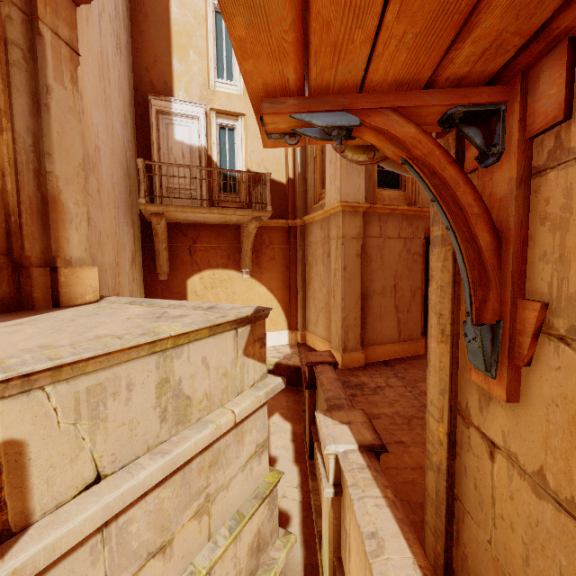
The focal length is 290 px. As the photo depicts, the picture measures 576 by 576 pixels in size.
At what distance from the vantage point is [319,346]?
9.72m

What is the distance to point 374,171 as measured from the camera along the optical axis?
8383 millimetres

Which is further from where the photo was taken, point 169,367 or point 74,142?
point 74,142

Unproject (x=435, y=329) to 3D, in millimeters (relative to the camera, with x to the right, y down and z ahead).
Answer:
(1060, 301, 2074)

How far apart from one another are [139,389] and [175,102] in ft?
32.3

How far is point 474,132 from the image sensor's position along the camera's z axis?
4.79 ft

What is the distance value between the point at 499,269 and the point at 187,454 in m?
2.47

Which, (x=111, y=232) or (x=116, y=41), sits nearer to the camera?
(x=111, y=232)

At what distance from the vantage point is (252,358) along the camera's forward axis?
332 centimetres

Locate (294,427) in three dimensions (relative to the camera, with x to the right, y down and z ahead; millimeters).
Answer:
(162, 3364, 6922)

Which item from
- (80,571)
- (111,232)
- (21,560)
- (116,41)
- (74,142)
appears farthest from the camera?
(116,41)

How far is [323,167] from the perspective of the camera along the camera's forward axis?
9.82m

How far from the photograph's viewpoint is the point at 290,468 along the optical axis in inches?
228

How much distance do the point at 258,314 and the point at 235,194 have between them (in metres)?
8.08

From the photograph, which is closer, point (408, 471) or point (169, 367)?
point (169, 367)

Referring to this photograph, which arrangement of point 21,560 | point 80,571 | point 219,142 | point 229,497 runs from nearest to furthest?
point 21,560, point 80,571, point 229,497, point 219,142

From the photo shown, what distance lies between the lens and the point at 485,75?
4.25ft

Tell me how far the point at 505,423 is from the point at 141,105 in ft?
37.0

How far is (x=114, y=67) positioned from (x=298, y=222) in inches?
253

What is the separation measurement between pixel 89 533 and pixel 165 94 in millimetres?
10952

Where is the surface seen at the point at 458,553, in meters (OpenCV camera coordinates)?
(1.18, 1.83, 1.99)

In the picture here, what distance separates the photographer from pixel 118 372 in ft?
6.44

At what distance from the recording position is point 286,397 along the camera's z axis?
8133 mm
